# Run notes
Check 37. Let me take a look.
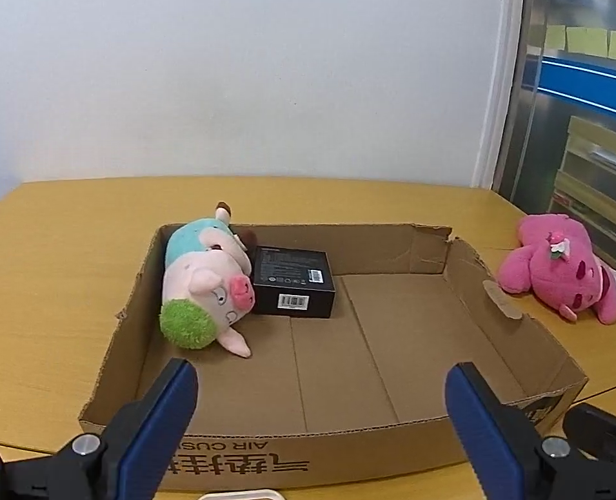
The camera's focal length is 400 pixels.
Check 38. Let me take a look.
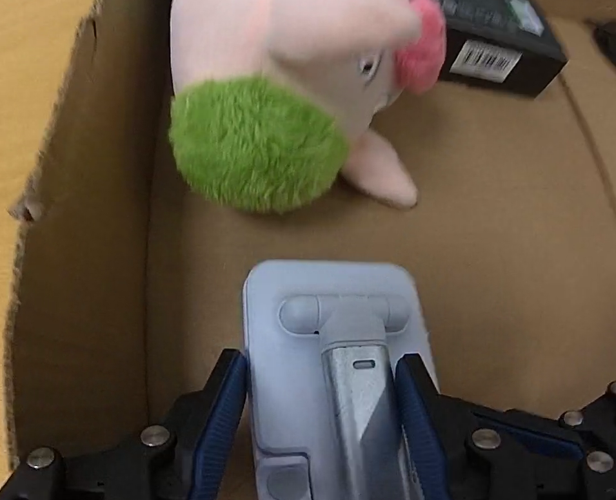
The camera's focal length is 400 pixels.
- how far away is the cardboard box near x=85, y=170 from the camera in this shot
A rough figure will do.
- 11 cm
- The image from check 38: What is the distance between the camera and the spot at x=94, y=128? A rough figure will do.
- 11 cm
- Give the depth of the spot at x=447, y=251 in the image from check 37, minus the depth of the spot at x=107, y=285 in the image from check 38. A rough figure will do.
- 47 cm
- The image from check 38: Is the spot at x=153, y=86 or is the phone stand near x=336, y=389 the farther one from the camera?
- the spot at x=153, y=86
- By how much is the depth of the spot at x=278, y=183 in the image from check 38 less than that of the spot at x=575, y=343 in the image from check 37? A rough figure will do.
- 35 cm
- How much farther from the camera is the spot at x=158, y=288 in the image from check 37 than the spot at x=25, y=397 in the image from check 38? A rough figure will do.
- 39 cm
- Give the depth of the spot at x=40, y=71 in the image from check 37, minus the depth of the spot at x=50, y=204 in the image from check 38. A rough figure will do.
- 66 cm
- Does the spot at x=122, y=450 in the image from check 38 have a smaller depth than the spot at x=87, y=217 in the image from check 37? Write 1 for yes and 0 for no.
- 1
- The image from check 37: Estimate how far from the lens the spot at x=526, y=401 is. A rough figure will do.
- 28 cm
